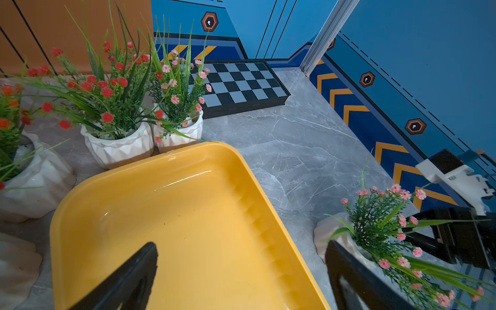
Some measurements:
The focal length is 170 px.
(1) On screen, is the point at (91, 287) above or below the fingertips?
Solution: below
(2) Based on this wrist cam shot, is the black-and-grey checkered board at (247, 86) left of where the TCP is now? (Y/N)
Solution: N
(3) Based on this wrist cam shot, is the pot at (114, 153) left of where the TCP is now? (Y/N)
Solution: Y
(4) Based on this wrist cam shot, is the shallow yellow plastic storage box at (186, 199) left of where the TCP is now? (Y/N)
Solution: Y
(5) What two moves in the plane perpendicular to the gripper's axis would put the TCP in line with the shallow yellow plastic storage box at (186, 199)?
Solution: left: 0.098 metres, then down: 0.118 metres
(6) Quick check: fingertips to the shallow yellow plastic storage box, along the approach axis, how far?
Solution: ~0.174 metres
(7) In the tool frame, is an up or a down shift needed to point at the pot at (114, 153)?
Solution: down
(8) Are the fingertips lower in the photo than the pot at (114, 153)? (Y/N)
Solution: Y
